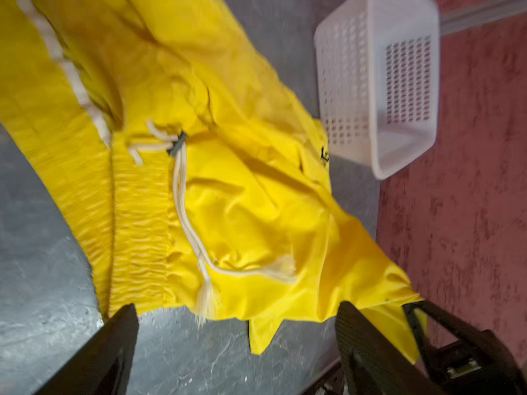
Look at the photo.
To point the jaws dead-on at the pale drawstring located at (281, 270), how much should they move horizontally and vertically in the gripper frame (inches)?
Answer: In the gripper frame, pointing the fingers straight at the pale drawstring located at (281, 270) calls for a shift of 1.9in right and 4.2in down.
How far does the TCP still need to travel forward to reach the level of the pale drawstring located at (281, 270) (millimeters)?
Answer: About 123mm.
